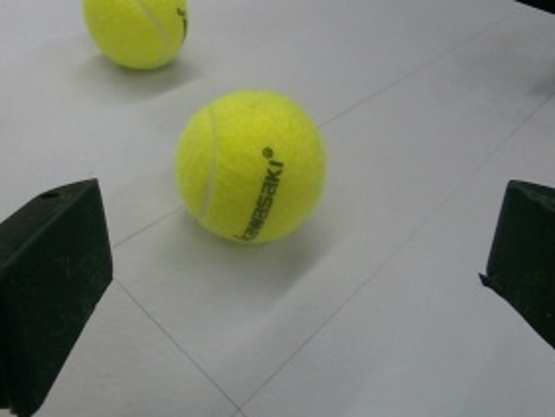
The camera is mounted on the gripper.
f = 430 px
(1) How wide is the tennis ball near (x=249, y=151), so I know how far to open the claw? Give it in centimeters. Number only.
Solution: 6.1
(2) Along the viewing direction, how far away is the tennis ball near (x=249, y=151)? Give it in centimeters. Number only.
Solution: 16.1
